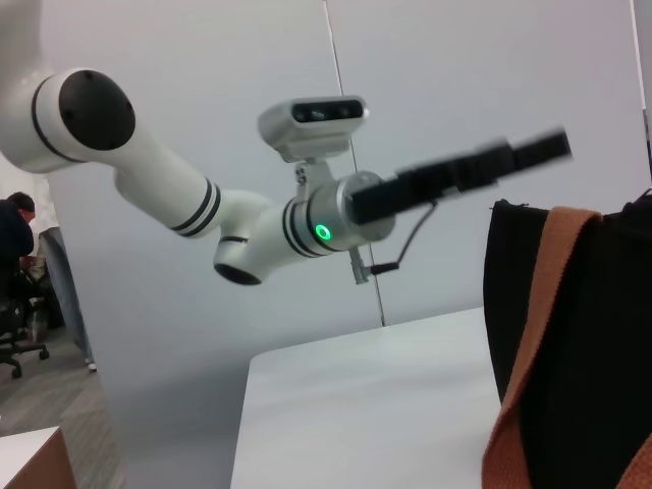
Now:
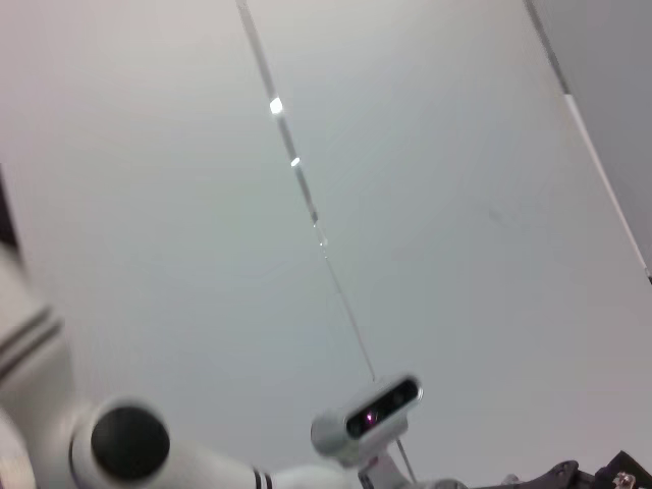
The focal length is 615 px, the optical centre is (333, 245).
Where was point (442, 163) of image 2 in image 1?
out of view
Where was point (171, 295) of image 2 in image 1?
[147, 22]
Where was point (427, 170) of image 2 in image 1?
out of view
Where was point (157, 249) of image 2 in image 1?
out of view
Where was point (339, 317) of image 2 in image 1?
[323, 76]
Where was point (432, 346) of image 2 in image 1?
[411, 120]
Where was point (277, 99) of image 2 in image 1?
out of view
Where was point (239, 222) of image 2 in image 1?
out of view
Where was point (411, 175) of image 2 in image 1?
out of view
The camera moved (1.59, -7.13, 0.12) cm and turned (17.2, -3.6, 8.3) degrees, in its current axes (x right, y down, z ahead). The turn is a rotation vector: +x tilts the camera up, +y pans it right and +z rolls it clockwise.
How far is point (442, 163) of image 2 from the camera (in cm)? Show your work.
In image 1: out of view, so can't triangulate
Depth by eye ≈ 88.9 cm
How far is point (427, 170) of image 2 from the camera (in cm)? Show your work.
In image 1: out of view, so can't triangulate
Depth by eye ≈ 88.6 cm
